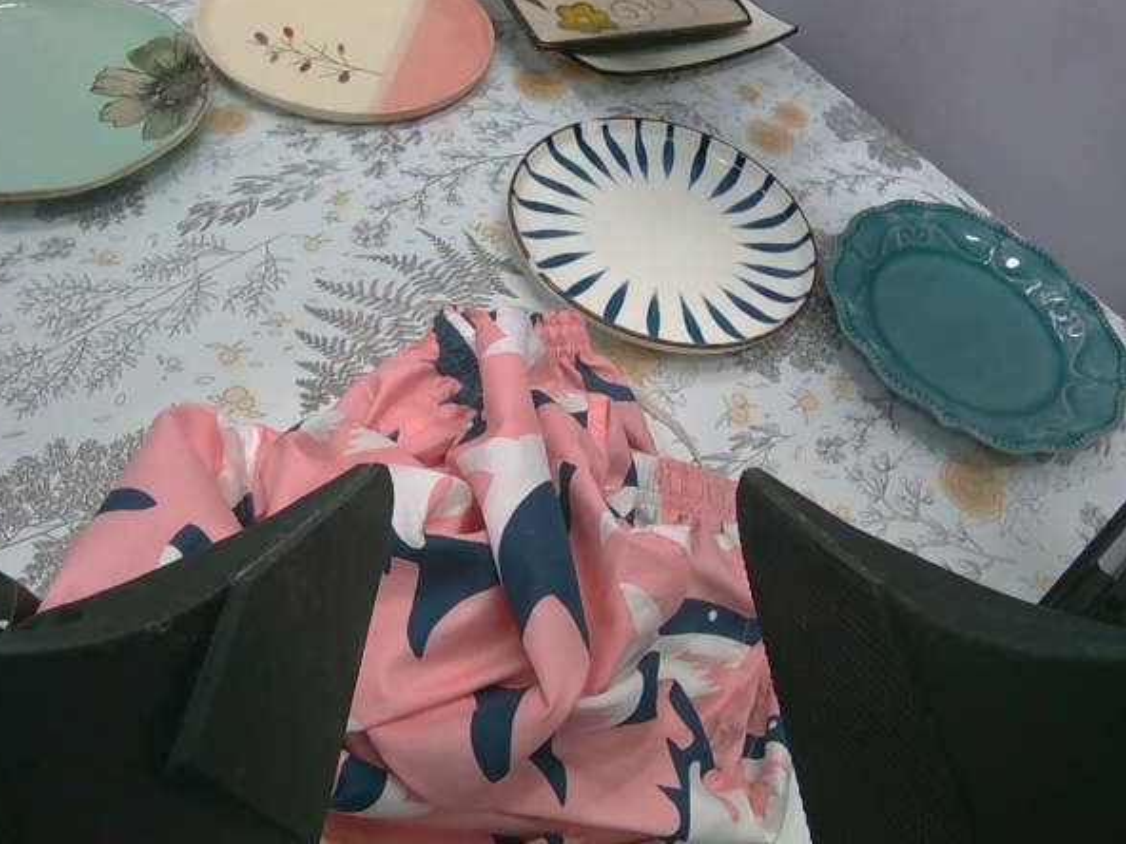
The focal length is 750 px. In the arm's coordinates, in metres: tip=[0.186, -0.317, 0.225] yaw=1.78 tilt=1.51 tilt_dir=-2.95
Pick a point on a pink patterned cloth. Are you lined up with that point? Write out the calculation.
Pink patterned cloth: pixel (565, 683)
Going straight down, the gripper lands at: (480, 661)
Offset right in the image ≈ 0.022 m
Offset up in the image ≈ -0.014 m
Image right, in the arm's axes = (cos(yaw), sin(yaw)) = (cos(1.78), sin(1.78)) = (-0.208, 0.978)
Image up, in the arm's axes = (-sin(yaw), cos(yaw)) = (-0.978, -0.208)
Move = offset right × image right + offset up × image up = 0.022 × (-0.208, 0.978) + (-0.014) × (-0.978, -0.208) = (0.009, 0.024) m
Target = tip + move = (0.186, -0.317) + (0.009, 0.024) = (0.195, -0.293) m
Length of the move = √(0.009² + 0.024²) = 0.026 m
Lined up (within 0.02 m)? 0.026 ≥ 0.02, so no
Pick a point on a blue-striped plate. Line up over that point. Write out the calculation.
Blue-striped plate: pixel (645, 217)
Going straight down, the gripper lands at: (480, 661)
Offset right in the image ≈ 0.094 m
Offset up in the image ≈ 0.310 m
Image right, in the arm's axes = (cos(yaw), sin(yaw)) = (cos(1.78), sin(1.78)) = (-0.208, 0.978)
Image up, in the arm's axes = (-sin(yaw), cos(yaw)) = (-0.978, -0.208)
Move = offset right × image right + offset up × image up = 0.094 × (-0.208, 0.978) + 0.310 × (-0.978, -0.208) = (-0.323, 0.027) m
Target = tip + move = (0.186, -0.317) + (-0.323, 0.027) = (-0.137, -0.290) m
Length of the move = √((-0.323)² + 0.027²) = 0.324 m
Lined up before moving (within 0.02 m)? 0.324 ≥ 0.02, so no
